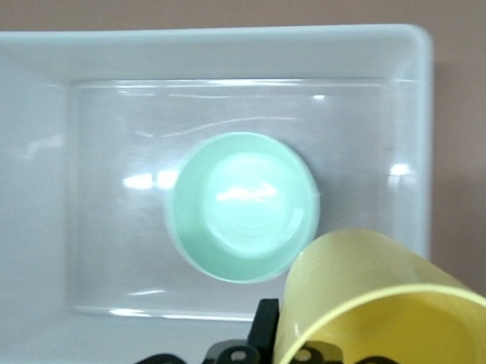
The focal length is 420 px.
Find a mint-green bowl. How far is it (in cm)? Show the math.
Pixel: (242, 202)
Edges: (216, 276), (271, 139)
Span in pixels = √((271 − 216)² + (276 − 139)²) = 148 px
Real span ≈ 12.8 cm
Distance = focal length × real span / span in pixels = 420 × 12.8 / 148 = 36.3 cm
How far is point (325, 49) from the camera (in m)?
0.303
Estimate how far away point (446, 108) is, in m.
0.366
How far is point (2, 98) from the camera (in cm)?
31.7
